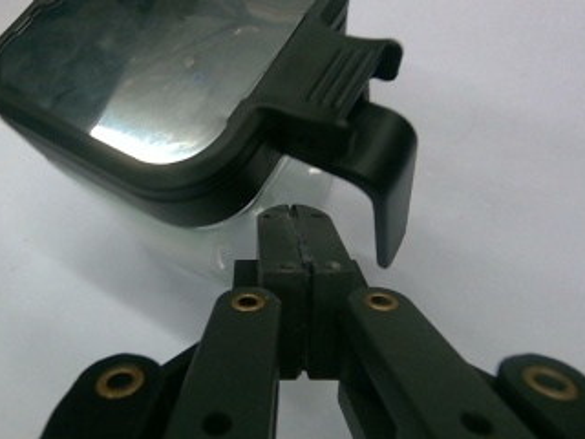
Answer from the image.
How much distance separates the camera from the lidded container @ <174, 117> in cm?
=> Around 8.1 centimeters.
Q: distance between the lidded container @ <174, 117> and the spot at <291, 417> in cm?
=> Around 10.1 centimeters.
Where along the depth axis is the spot at <70, 116>, counting from the camera in cm?
=> Around 8.4 centimeters.
For the spot at <487, 322> and the spot at <571, 33>, whose distance to the camera is larger?
=> The spot at <571, 33>.
